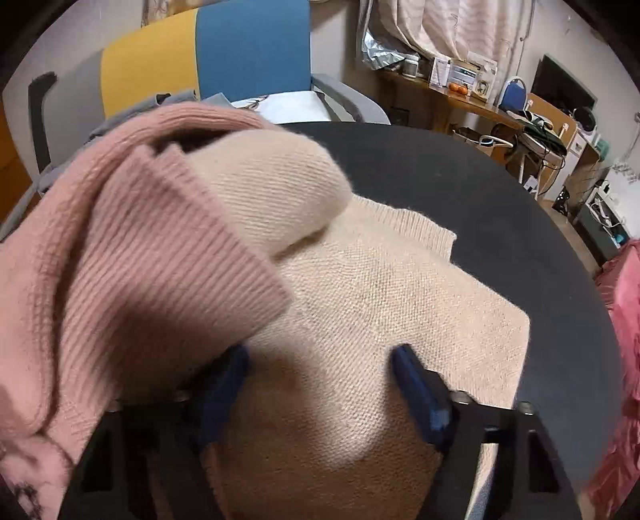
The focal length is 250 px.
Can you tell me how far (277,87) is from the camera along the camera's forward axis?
0.681 meters

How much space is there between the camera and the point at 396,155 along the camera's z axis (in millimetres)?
291

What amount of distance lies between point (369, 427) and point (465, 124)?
120.8cm

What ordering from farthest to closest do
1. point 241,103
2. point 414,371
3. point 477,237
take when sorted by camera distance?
point 241,103, point 477,237, point 414,371

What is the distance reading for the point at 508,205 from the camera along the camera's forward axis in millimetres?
250

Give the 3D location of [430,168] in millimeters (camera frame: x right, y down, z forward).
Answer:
(148, -151, 279)

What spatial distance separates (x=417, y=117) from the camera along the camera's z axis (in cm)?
89.9

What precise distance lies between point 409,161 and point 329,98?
54.1cm

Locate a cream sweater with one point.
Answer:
(380, 288)

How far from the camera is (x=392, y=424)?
0.093 metres

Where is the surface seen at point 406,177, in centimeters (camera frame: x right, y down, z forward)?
(10.4, -12.3, 25.9)

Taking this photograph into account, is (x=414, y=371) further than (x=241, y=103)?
No

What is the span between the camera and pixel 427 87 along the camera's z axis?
0.669 metres

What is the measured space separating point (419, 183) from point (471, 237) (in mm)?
92

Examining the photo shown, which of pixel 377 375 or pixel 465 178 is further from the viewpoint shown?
pixel 465 178

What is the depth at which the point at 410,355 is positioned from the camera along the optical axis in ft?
0.330

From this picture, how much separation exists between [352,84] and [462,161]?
97.1 centimetres

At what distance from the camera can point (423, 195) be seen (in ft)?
0.788
